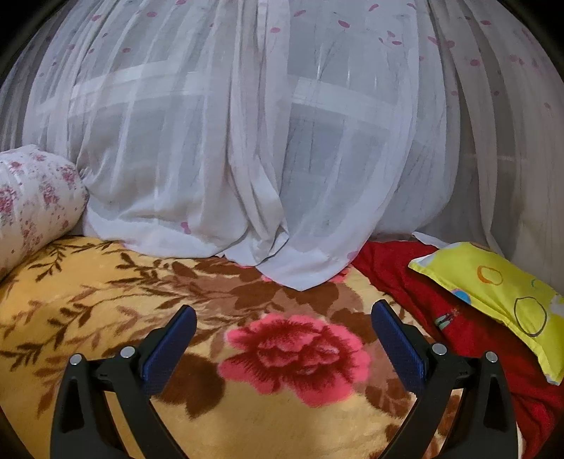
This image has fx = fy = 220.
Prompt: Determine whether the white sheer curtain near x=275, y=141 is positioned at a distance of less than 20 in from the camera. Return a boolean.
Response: True

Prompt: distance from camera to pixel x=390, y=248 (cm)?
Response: About 49 cm from the camera.

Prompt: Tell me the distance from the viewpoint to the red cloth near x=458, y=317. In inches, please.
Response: About 10 in from the camera.

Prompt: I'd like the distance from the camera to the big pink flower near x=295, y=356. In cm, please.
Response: Maybe 26 cm.

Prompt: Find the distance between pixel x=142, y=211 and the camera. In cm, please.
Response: It's roughly 47 cm from the lens.

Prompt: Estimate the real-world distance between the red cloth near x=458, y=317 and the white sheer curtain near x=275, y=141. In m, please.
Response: 0.49 m

